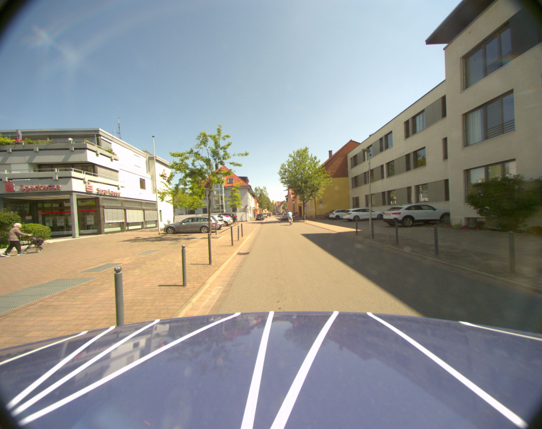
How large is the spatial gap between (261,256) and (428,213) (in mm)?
12430

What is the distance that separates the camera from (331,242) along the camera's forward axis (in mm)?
9706

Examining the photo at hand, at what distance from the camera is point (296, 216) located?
163 feet

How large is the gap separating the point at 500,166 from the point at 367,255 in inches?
369

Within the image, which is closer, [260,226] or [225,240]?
[225,240]

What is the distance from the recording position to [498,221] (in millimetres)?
8692

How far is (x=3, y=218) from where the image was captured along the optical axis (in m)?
9.67

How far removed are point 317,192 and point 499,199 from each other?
21871 millimetres

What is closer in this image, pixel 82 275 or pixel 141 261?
pixel 82 275

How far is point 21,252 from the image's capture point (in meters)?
8.89

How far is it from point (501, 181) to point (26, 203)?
30.6 m

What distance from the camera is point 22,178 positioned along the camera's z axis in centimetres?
1352

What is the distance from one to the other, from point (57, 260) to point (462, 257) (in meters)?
14.7

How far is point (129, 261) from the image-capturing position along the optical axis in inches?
283

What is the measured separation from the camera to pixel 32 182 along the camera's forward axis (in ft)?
44.7

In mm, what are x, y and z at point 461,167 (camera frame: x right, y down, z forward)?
(11260, -2912, 11318)

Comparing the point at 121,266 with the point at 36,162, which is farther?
the point at 36,162

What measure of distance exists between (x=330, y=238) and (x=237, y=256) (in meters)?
5.96

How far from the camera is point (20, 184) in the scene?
535 inches

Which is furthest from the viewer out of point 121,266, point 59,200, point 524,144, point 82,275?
point 59,200

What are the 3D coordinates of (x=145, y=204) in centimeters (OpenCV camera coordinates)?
(-1506, -139, 2271)

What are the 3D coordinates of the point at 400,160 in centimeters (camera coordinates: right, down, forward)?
(1361, -593, 2021)

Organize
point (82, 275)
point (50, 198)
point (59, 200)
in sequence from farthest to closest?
point (59, 200) > point (50, 198) > point (82, 275)
